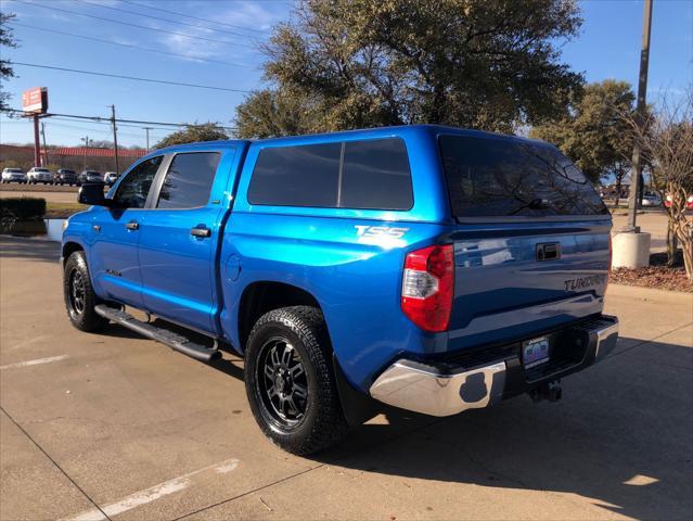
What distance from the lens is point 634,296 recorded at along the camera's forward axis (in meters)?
8.32

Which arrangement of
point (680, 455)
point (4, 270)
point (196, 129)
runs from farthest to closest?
point (196, 129), point (4, 270), point (680, 455)

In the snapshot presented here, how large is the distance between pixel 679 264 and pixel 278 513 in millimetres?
9925

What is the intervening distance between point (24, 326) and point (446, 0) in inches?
339

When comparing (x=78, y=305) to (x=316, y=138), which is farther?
(x=78, y=305)

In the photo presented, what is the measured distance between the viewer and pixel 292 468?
3363 mm

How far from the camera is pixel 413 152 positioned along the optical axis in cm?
301

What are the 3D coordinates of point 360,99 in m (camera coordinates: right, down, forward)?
(0.31, -3.49, 12.22)

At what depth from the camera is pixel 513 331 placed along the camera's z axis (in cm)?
319

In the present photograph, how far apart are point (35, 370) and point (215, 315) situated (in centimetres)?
211

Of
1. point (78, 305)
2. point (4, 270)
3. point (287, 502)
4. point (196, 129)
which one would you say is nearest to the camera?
point (287, 502)

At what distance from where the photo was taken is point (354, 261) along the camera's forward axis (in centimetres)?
299

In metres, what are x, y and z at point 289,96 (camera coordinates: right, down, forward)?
(-1.39, -3.97, 13.65)

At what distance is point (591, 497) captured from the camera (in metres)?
3.07

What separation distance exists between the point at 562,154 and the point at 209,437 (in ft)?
10.4

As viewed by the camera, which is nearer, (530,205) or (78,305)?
(530,205)

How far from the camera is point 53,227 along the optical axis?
1892 centimetres

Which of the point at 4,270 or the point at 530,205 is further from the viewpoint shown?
the point at 4,270

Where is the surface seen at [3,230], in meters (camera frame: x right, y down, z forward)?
(-10.51, -0.91, 17.31)

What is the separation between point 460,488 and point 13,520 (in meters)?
2.33

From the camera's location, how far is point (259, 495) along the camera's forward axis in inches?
121

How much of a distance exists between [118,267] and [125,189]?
77 cm

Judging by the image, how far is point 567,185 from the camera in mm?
3805
